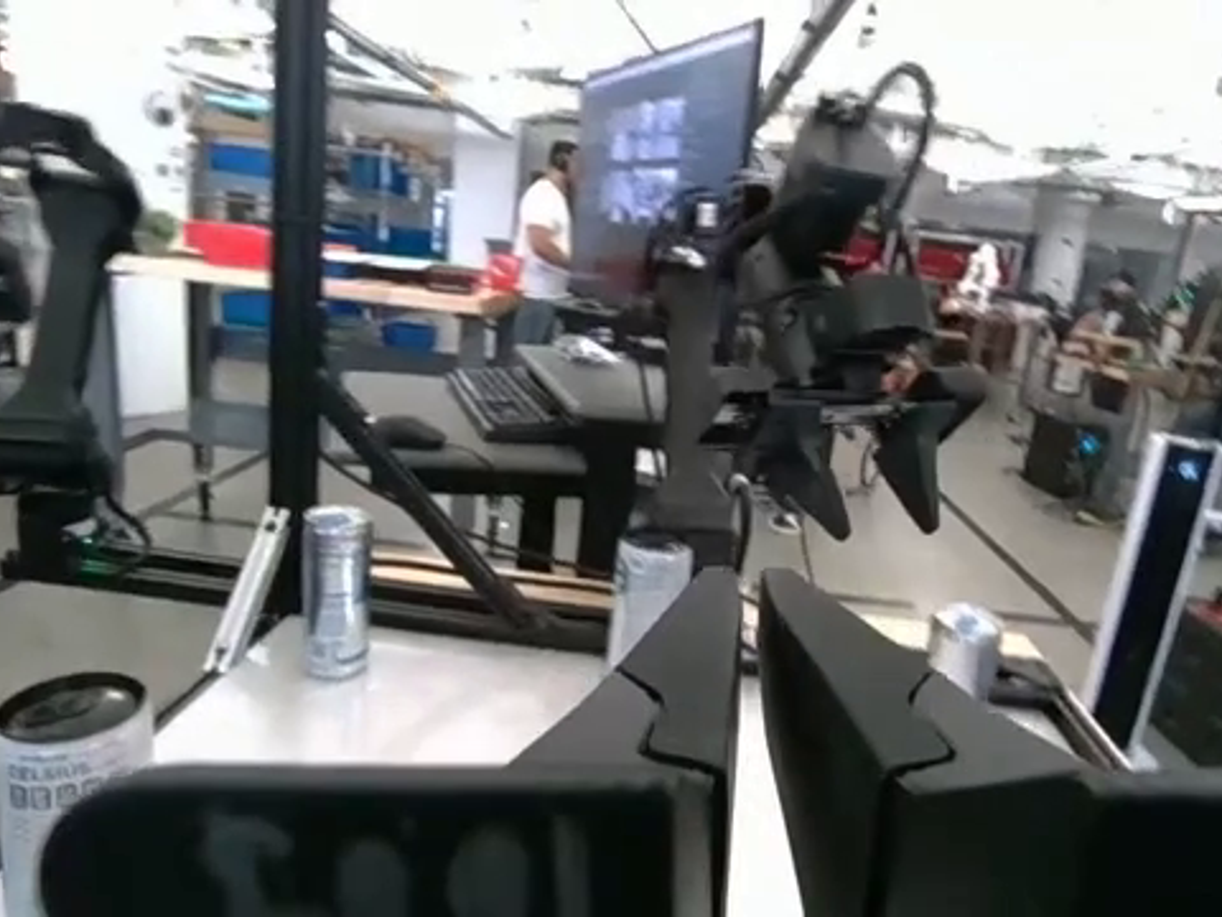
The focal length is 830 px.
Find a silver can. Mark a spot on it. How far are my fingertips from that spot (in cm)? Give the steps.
Where the fingertips would meet: pixel (753, 604), depth ≈ 10.9 cm
Silver can: pixel (963, 627), depth ≈ 61.3 cm
Ahead = object depth - fingertip depth = 61.3 - 10.9 = 50.4 cm
Right of the fingertips ≈ 20.6 cm
Down from the fingertips ≈ 10.4 cm
Total distance = √(ahead² + right² + down²) = √(50.4² + 20.6² + 10.4²) = 55.4 cm
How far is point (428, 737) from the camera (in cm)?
62.5
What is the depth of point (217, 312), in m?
3.15
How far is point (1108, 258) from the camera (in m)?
4.67
